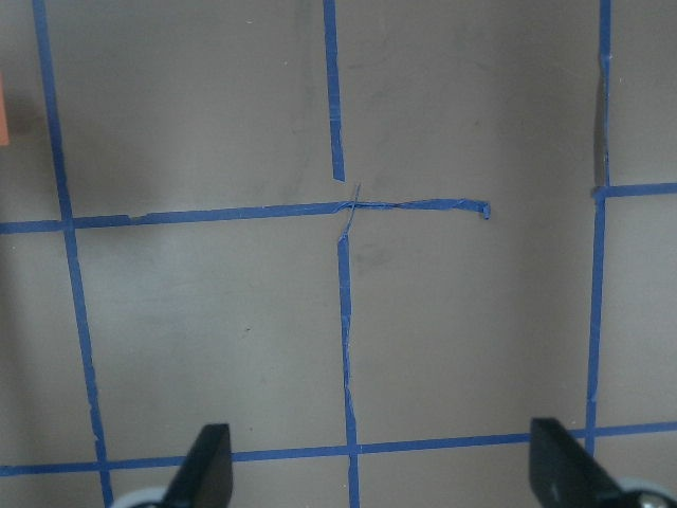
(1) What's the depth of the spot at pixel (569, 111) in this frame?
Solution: It's roughly 0.432 meters from the lens.
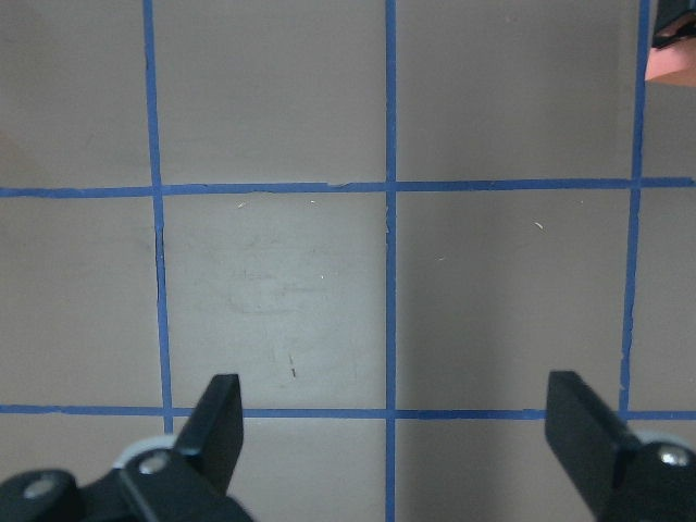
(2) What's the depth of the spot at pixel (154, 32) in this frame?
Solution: It's roughly 0.500 meters from the lens.
